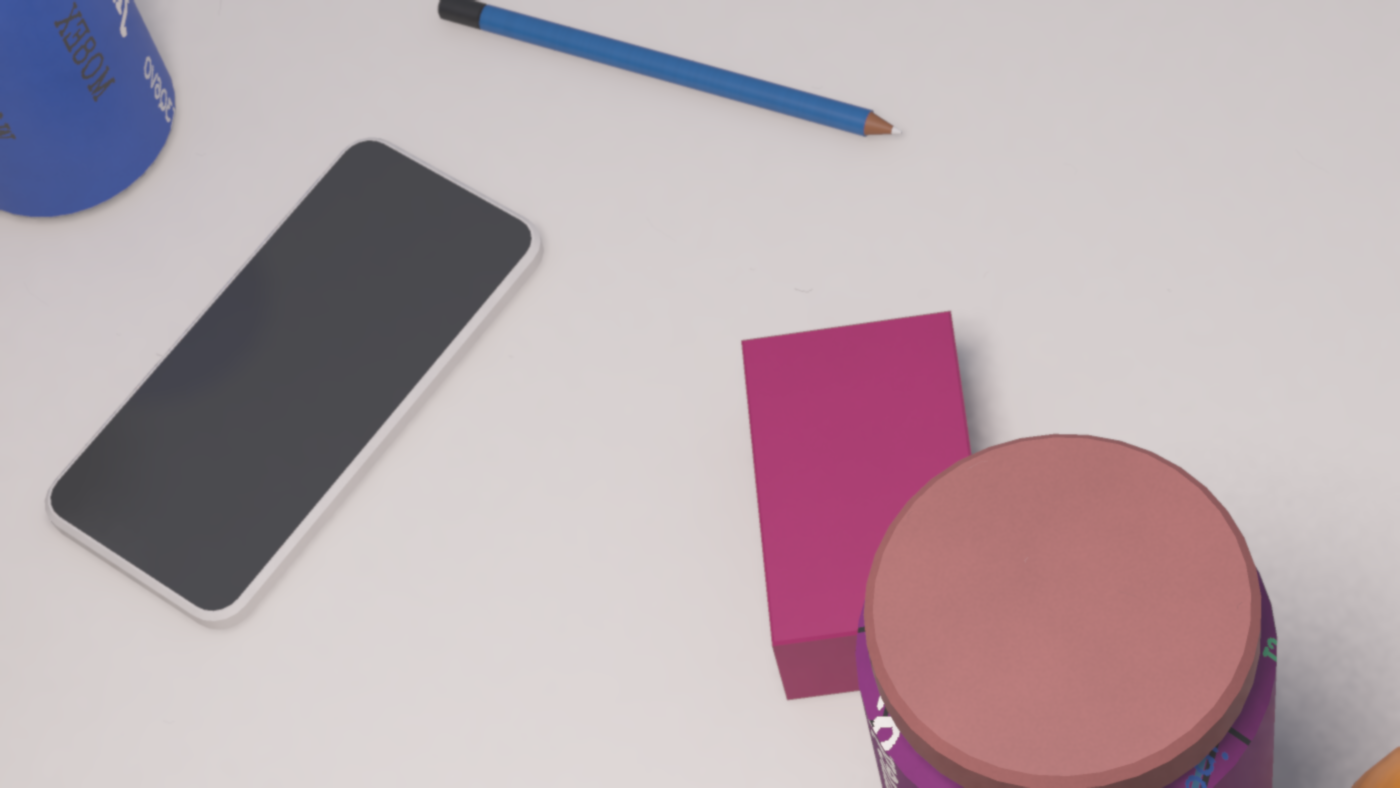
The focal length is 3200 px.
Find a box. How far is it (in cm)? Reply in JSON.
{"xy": [842, 472], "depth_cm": 79.0}
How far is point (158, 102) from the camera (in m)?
0.90
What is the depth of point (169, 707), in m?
0.82
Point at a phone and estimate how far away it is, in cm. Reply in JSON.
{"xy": [293, 381], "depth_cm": 85.5}
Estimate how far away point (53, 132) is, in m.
0.87
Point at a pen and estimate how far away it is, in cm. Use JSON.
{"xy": [666, 67], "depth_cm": 89.1}
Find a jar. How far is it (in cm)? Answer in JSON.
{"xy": [1067, 628], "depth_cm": 62.8}
